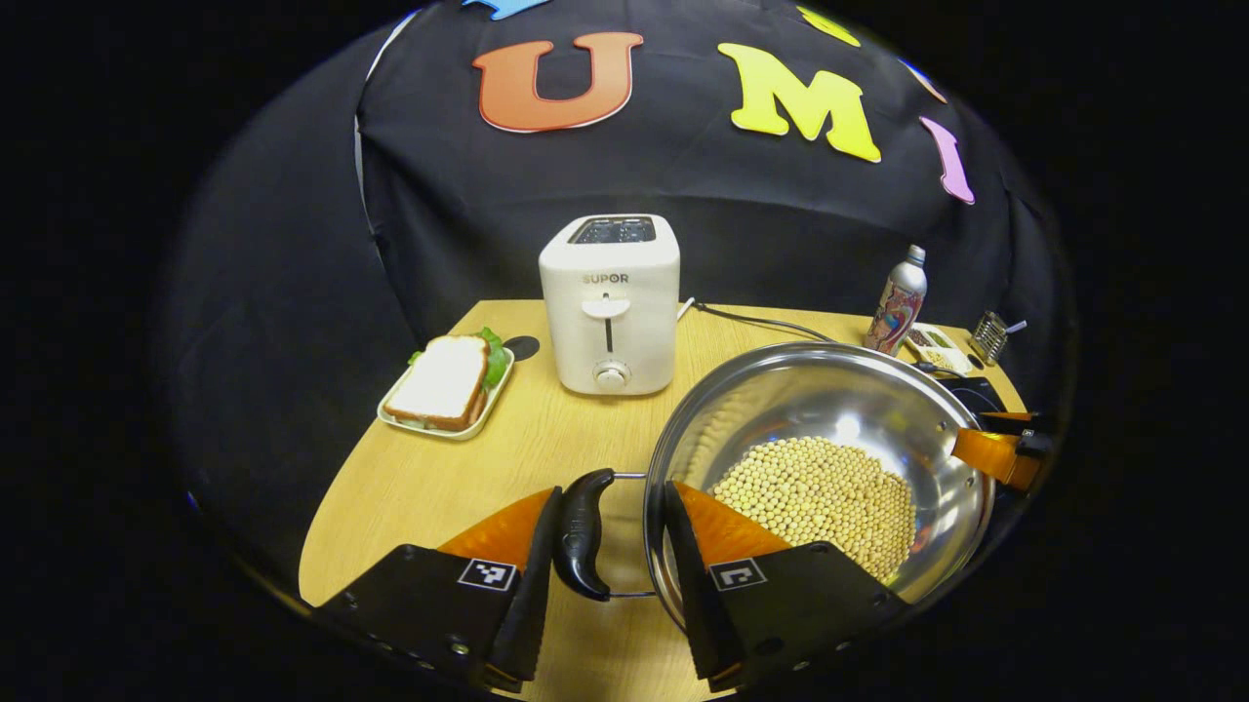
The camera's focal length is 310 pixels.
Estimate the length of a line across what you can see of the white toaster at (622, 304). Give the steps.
Physical span ≈ 10.7 cm
Edge pixels: (545, 304), (676, 304)
Span in the image = 676 - 545 = 131 px
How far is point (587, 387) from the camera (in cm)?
29.6
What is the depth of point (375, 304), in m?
0.460
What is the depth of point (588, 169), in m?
0.424
